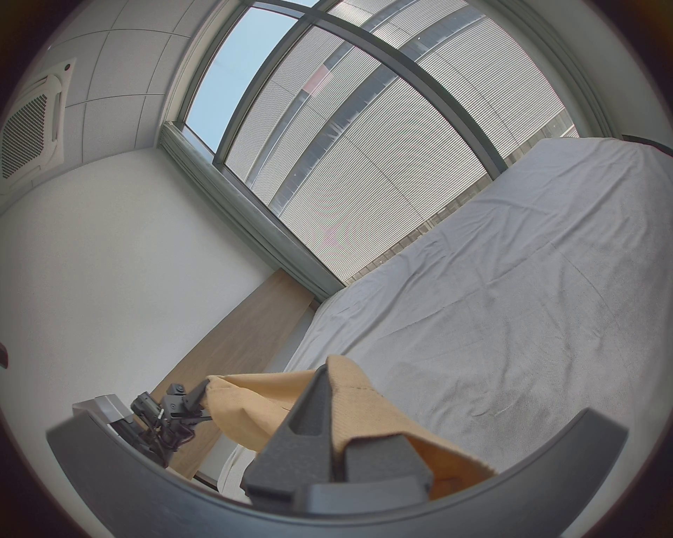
what is distance of the point at (x=255, y=135) to the camera
In millimeters, please. Roughly is fine. Spell it out. One thousand one hundred ninety-three millimetres.
Based on this photo, what's the distance between the point at (x=496, y=305) and the point at (x=254, y=177) (millimeters)? Roughly is fine. Spell it out. One thousand seven hundred thirty-seven millimetres.
From the camera's viewpoint, is the point at (x=496, y=305) closer in than the point at (x=254, y=177)? Yes.
Determine the distance from the point at (x=291, y=328) to the point at (x=307, y=208). In millimeters, please. Roughly is fine. Spell it out. Nine hundred six millimetres.
